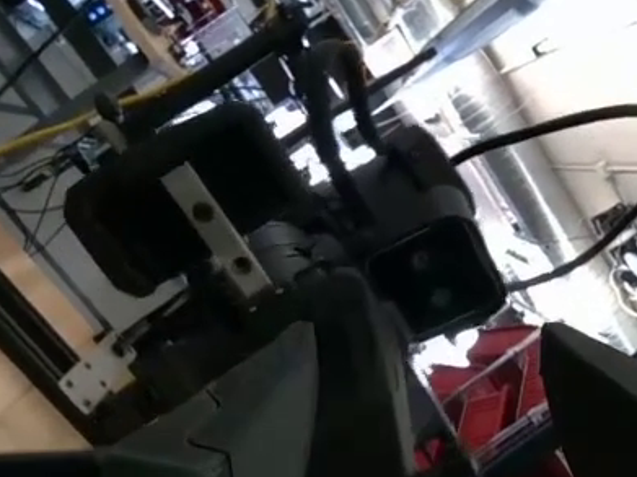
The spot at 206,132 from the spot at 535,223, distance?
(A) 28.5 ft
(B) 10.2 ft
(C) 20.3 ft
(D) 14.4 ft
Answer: D
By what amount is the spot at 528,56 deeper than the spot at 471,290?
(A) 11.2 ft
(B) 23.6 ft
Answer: A
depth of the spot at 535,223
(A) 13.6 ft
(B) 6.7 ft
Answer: A
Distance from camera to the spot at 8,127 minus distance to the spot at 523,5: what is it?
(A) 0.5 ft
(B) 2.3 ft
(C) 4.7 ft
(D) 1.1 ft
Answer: B
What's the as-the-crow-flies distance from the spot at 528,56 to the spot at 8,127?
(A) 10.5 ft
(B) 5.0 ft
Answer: A
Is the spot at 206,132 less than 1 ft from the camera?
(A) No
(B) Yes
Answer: B
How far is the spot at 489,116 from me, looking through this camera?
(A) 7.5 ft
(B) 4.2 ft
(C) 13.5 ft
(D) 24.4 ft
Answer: C
